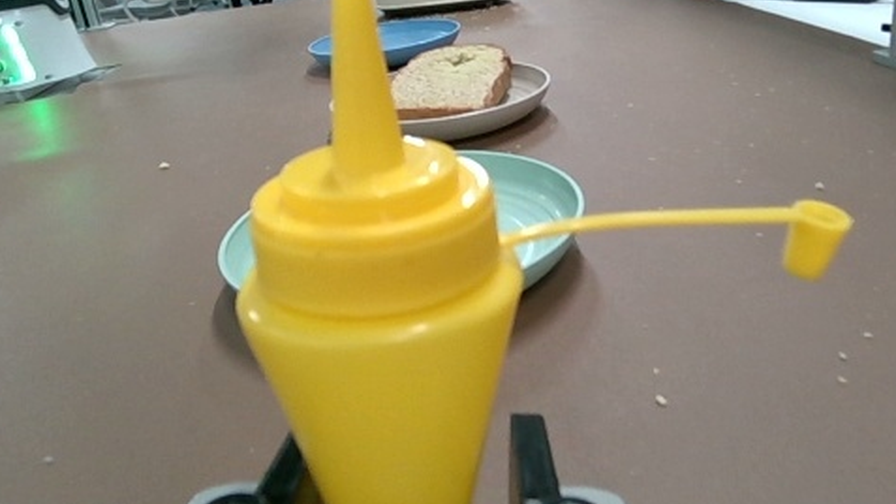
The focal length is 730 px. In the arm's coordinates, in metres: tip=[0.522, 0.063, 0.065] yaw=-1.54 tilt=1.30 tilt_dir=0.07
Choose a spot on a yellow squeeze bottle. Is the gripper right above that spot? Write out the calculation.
Yellow squeeze bottle: at (382, 301)
Spot straight below the gripper: below the image
Offset right in the image ≈ 0.008 m
Offset up in the image ≈ -0.045 m, ignoring height (the point only appears above the landing spot because of the viewpoint)
Image right, in the arm's axes = (cos(yaw), sin(yaw)) = (cos(-1.54), sin(-1.54)) = (0.031, -1.000)
Image up, in the arm's axes = (-sin(yaw), cos(yaw)) = (1.000, 0.031)
Move = offset right · image right + offset up · image up = 0.008 · (0.031, -1.000) + (-0.045) · (1.000, 0.031) = (-0.045, -0.009) m
Goal = tip + move = (0.522, 0.063) + (-0.045, -0.009) = (0.477, 0.054) m
Length of the move = √((-0.045)² + (-0.009)²) = 0.046 m
Lined up (within 0.02 m)? 0.046 ≥ 0.02, so no
